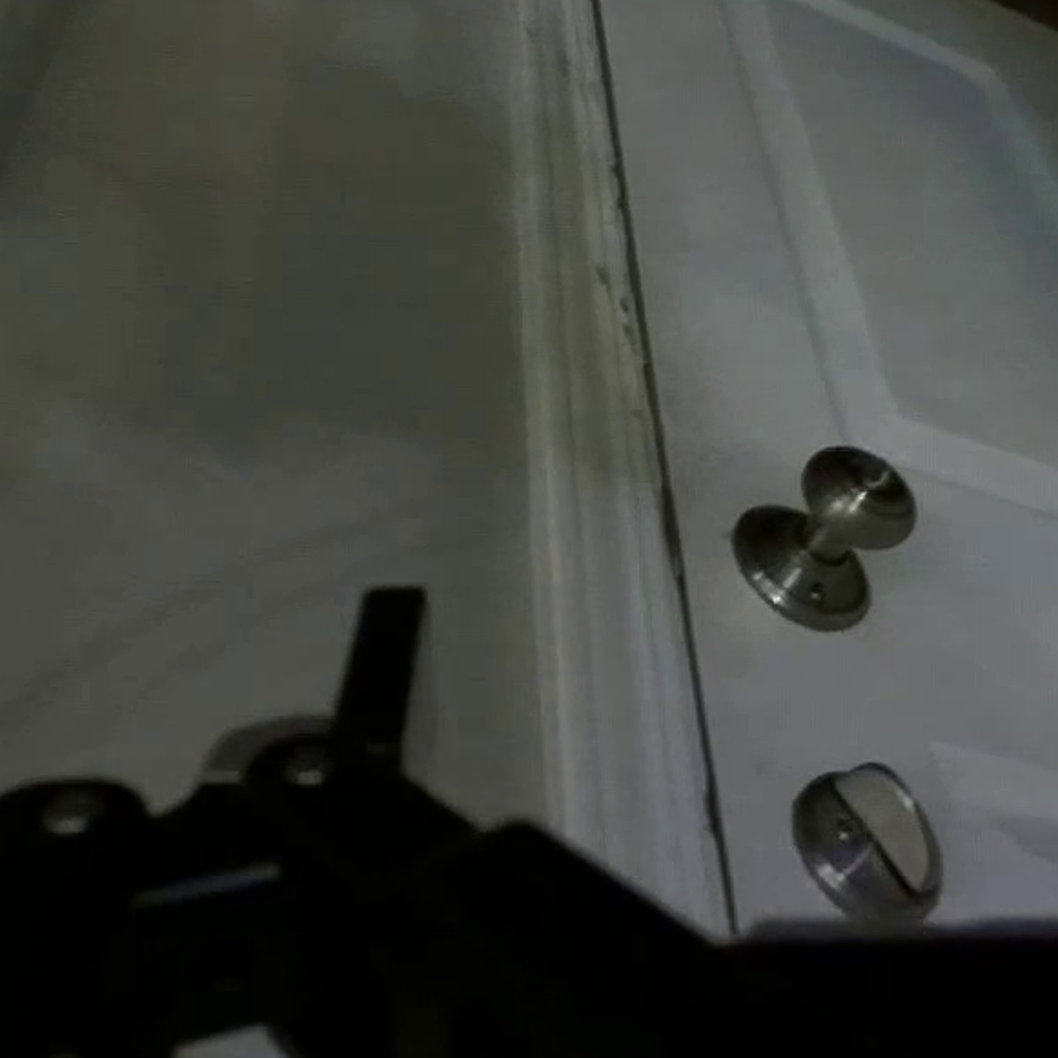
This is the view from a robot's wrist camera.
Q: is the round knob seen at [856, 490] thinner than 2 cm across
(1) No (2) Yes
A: 1
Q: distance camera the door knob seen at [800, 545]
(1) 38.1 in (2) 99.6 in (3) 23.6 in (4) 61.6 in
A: 3
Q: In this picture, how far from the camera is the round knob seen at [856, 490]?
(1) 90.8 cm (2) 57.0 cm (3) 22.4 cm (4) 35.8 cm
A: 2
